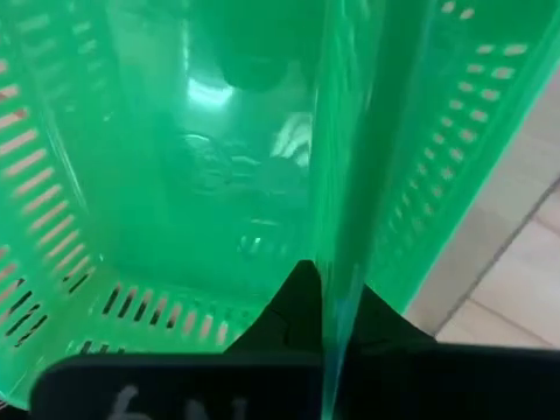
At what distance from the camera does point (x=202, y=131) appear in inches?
About 8.0 in
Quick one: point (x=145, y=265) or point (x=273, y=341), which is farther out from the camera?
Point (x=145, y=265)
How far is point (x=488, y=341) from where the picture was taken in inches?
About 9.7 in
